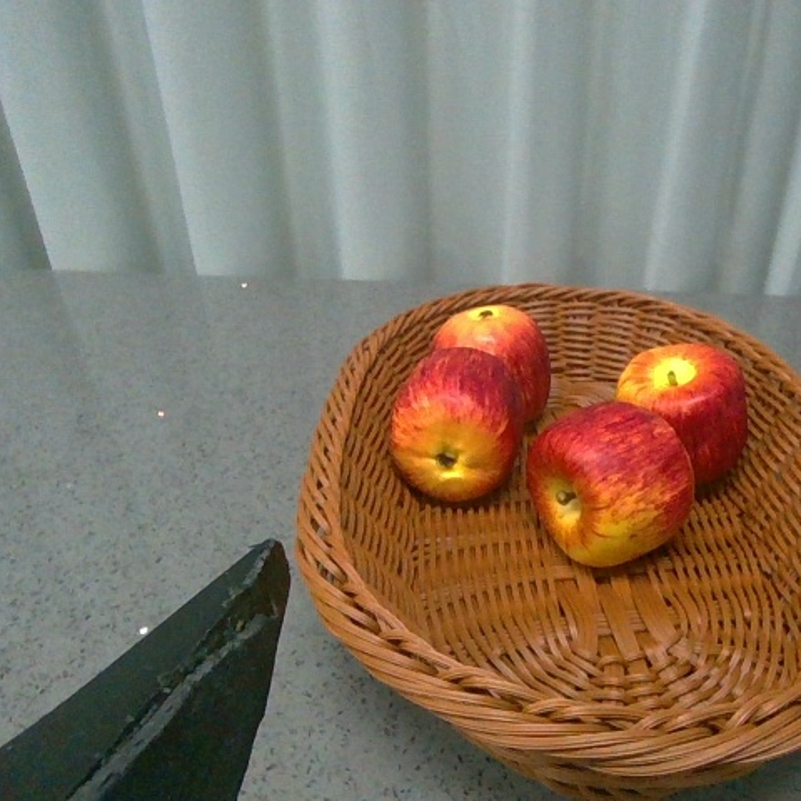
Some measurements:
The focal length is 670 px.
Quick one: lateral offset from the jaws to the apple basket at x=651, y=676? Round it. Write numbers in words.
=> right by five centimetres
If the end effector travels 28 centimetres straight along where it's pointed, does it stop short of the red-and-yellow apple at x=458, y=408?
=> no
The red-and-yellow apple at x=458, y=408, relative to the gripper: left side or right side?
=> left
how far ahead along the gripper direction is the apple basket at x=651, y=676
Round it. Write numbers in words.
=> eight centimetres
